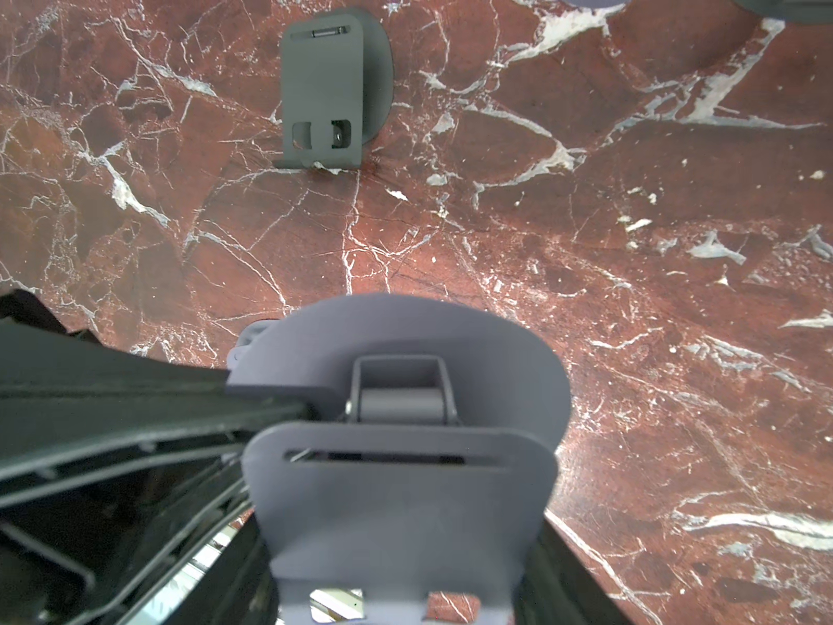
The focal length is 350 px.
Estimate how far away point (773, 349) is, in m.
0.188
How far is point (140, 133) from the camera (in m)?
0.292
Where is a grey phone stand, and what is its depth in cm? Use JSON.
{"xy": [338, 79], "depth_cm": 21.8}
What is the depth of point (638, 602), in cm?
22.6
